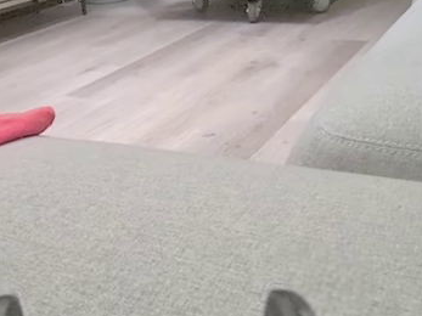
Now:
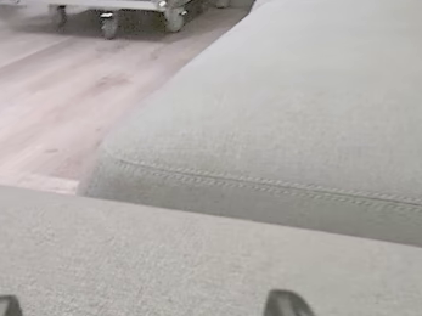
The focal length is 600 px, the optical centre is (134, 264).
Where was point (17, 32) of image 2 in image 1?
[160, 19]
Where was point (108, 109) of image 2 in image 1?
[261, 93]
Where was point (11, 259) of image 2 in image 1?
[315, 222]
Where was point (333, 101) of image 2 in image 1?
out of view
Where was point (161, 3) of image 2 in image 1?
out of view
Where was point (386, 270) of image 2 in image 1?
out of view
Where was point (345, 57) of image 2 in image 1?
out of view
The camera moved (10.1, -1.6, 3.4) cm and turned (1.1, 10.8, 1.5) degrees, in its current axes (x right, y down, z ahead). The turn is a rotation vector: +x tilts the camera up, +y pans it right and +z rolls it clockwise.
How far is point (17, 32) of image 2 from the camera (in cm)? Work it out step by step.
Match in image 1: (160, 19)
Lens distortion: small
Without the rotation = (160, 19) rotated by (-1.1, -10.8, -1.5) degrees = (40, 31)
Shift in x = 40 − 17 = 23 px
Pixels from centre = 40 − 134 = -94 px
Depth = (focal length × move right − pixels from centre × move ahead) ÷ shift = (600 × 10.1 − (-94) × 3.4) ÷ 23 = (6060 − (-319.6)) ÷ 23 = 6379.6 ÷ 23 = 277.4 cm
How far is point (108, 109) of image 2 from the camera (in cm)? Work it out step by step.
Match in image 1: (261, 93)
Lens distortion: small
Without the rotation = (261, 93) rotated by (-1.1, -10.8, -1.5) degrees = (141, 107)
Shift in x = 141 − 108 = 33 px
Pixels from centre = 141 − 134 = 7 px
Depth = (focal length × move right − pixels from centre × move ahead) ÷ shift = (600 × 10.1 − 7 × 3.4) ÷ 33 = (6060 − 23.8) ÷ 33 = 6036.2 ÷ 33 = 182.9 cm
